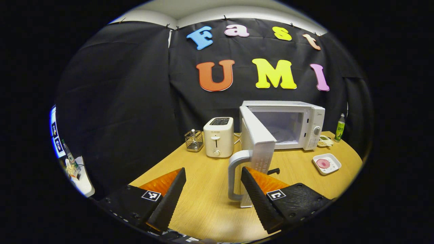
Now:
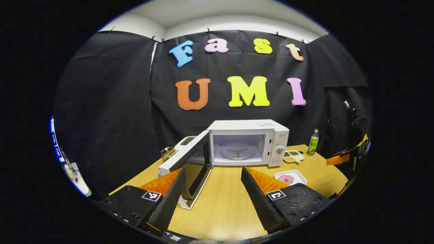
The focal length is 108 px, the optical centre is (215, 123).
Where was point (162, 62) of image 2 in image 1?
[180, 47]
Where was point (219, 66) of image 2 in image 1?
[242, 49]
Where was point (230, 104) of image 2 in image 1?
[257, 85]
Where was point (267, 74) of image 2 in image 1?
[290, 59]
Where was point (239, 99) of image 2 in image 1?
[266, 80]
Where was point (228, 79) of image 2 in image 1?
[253, 61]
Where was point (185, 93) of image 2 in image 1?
[208, 75]
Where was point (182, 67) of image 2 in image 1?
[202, 50]
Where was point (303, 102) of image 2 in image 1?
[327, 88]
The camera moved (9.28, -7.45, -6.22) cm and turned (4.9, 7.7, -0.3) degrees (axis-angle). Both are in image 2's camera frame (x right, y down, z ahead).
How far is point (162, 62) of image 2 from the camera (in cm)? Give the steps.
Same point in image 1: (180, 47)
Lens distortion: too large to triangulate
Depth ≈ 78.5 cm
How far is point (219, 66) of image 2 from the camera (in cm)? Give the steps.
Same point in image 1: (242, 49)
Lens distortion: too large to triangulate
Depth ≈ 79.1 cm
